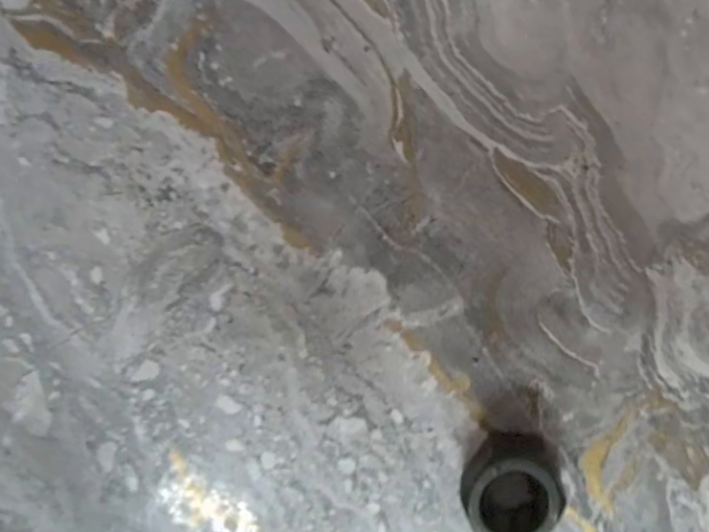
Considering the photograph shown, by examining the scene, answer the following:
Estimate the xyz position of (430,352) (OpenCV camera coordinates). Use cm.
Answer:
(1.5, 1.5, 12.5)

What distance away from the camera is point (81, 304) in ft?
0.445

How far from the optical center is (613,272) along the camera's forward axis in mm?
116

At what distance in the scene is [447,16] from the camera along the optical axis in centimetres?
11.4

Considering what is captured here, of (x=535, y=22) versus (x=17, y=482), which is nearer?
(x=535, y=22)

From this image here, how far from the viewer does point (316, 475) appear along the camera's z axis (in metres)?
0.133

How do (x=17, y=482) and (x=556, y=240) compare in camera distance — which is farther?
(x=17, y=482)

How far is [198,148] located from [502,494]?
8.2cm

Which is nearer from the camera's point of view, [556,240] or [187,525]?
[556,240]

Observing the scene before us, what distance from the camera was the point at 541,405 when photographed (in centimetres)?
12.3

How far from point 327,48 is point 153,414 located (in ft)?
0.233

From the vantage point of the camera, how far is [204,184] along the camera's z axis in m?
0.127

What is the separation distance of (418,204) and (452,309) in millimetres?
20

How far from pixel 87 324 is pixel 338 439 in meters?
0.049

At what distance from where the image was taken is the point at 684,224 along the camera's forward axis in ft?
0.365

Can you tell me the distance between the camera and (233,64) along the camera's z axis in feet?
0.402

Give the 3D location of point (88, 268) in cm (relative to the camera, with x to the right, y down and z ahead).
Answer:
(-4.4, 0.0, 13.4)

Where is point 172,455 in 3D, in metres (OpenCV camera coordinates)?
(-0.031, 0.032, 0.138)

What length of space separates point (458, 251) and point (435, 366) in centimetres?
2.1

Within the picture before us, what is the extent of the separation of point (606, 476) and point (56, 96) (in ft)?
0.393

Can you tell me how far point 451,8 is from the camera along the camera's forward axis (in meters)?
0.113
